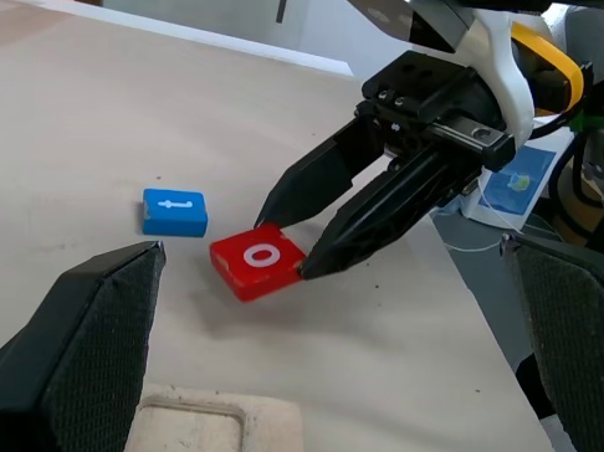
Prompt: Can you see whether pixel (x=556, y=306) or pixel (x=199, y=333) is farther from the camera?
Response: pixel (x=199, y=333)

Prompt: Estimate the camera's range to pixel (x=428, y=390). [millimetres] Digits only.
Response: 192

Prompt: Estimate how far from the lens pixel (x=547, y=50) is. [millimetres] Digits only.
Response: 209

Prompt: How far off is pixel (x=380, y=381) from whoever took this picture? [millimetres] Digits only.
Response: 189

Prompt: please estimate depth for pixel (x=450, y=68)
[millimetres] Digits only.
Response: 202

Prompt: Where along the depth axis is pixel (x=45, y=241), counting from the camera? [millimetres] Digits only.
Response: 210

